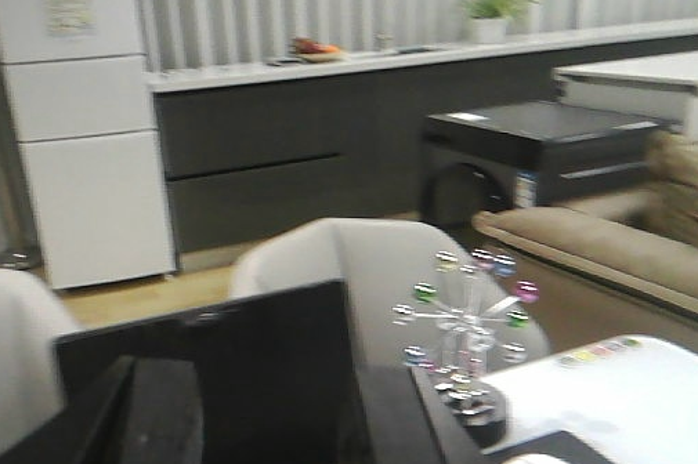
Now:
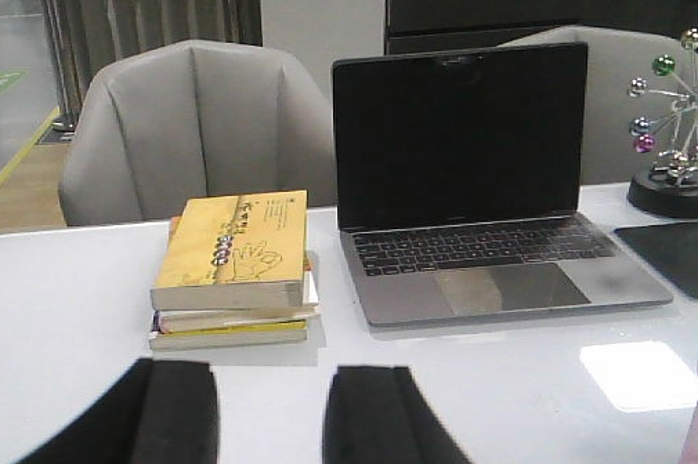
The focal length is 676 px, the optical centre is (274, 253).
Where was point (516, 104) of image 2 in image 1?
[282, 355]
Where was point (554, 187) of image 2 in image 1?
[340, 436]
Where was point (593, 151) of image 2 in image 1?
[373, 345]
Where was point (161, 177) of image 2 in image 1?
out of view
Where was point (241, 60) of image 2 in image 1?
out of view
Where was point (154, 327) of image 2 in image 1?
out of view
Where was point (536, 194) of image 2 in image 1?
[322, 448]
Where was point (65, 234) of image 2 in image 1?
out of view
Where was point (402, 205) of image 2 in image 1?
out of view
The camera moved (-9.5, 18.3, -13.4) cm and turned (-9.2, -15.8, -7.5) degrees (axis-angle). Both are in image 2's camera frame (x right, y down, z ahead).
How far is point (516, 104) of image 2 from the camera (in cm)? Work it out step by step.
In image 1: (282, 355)
Lens distortion: small
With the camera's turn undone = (282, 355) rotated by (9.2, 15.8, 7.5) degrees = (466, 260)
Parallax in y = 260 - 104 = 156 px
Pixels from centre = 260 - 253 = 7 px
Depth = (focal length * move down - pixels from centre * move ahead) / parallax = (676 * 18.3 - 7 * (-13.4)) / 156 = (12370.8 - (-93.8)) / 156 = 12464.6 / 156 = 79.9 cm
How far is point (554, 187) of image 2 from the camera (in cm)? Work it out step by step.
In image 1: (340, 436)
Lens distortion: small
With the camera's turn undone = (340, 436) rotated by (9.2, 15.8, 7.5) degrees = (514, 350)
Parallax in y = 350 - 187 = 163 px
Pixels from centre = 350 - 253 = 97 px
Depth = (focal length * move down - pixels from centre * move ahead) / parallax = (676 * 18.3 - 97 * (-13.4)) / 163 = (12370.8 - (-1299.8)) / 163 = 13670.6 / 163 = 83.9 cm
